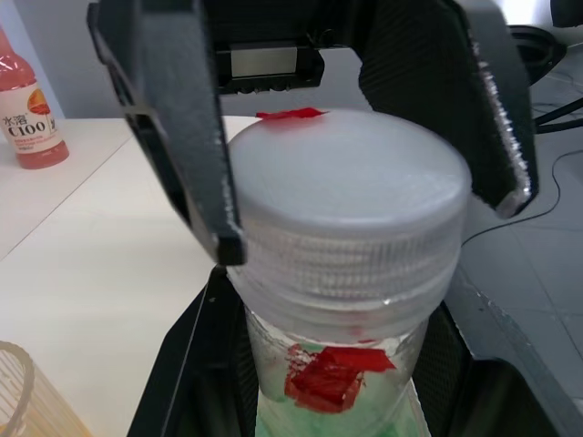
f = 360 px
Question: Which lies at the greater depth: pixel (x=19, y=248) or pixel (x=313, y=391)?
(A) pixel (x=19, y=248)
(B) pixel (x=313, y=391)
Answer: (A)

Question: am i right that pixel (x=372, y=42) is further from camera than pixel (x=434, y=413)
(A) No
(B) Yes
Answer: (B)

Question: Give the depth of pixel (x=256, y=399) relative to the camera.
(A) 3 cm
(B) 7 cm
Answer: (B)

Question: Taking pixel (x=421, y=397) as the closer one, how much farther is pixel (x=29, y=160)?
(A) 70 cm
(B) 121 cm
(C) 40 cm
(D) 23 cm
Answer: (C)

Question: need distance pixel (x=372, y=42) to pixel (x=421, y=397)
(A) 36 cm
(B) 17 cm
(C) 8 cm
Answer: (C)

